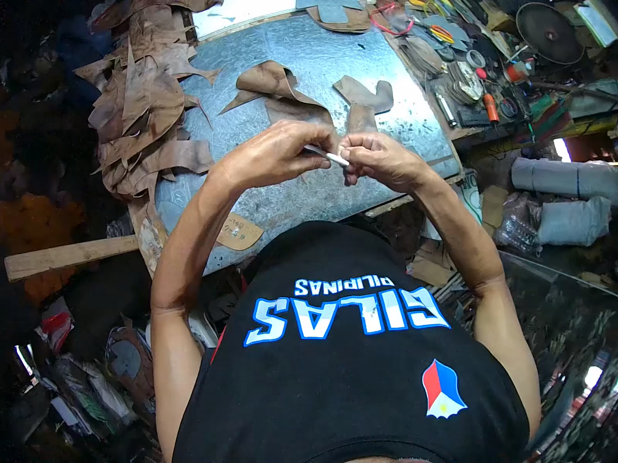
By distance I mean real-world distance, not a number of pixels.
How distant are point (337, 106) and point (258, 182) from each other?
389mm

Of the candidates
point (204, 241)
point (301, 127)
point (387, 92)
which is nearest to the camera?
point (301, 127)

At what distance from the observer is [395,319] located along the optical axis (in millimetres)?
225

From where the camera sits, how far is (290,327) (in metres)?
0.240

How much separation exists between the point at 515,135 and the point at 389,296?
1.448 m

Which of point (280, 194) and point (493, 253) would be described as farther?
point (280, 194)

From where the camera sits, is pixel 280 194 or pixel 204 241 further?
pixel 280 194

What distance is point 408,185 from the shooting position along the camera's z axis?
11.61 inches

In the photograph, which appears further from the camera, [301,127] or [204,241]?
[204,241]

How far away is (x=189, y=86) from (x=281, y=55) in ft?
0.848

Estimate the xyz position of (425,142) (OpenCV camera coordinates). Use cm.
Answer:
(29.4, -22.8, 52.5)

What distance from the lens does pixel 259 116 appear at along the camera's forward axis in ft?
1.652

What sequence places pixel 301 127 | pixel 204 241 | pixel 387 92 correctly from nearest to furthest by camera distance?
pixel 301 127, pixel 204 241, pixel 387 92

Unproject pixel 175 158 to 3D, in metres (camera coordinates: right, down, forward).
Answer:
(-0.301, -0.163, 0.457)

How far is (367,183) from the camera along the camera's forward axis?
20.59 inches

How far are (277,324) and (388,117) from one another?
53.1cm

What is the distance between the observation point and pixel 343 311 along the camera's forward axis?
255mm

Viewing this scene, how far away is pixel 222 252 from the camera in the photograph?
50.2 cm

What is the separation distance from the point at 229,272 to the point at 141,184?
0.296m

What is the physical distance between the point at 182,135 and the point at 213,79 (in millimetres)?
178

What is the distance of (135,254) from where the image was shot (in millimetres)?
492

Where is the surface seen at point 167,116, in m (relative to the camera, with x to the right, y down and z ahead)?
(-0.321, -0.257, 0.419)

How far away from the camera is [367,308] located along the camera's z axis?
25.2 cm
